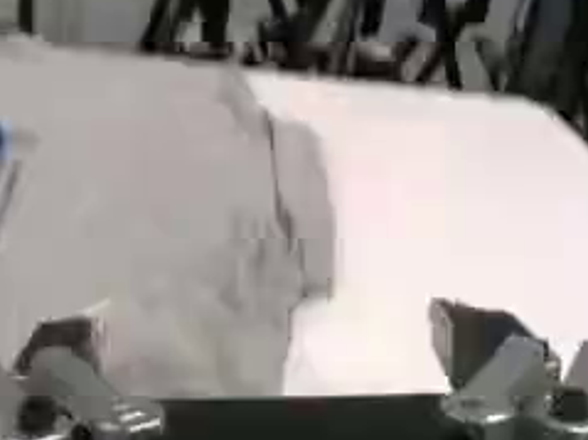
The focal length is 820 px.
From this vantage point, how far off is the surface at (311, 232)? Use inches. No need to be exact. about 18 in
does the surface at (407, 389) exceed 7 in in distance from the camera yes
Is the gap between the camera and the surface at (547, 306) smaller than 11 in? no
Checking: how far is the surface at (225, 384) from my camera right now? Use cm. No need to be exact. about 34 cm
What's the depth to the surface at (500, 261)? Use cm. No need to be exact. about 47 cm
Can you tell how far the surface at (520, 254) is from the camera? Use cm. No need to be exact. about 48 cm
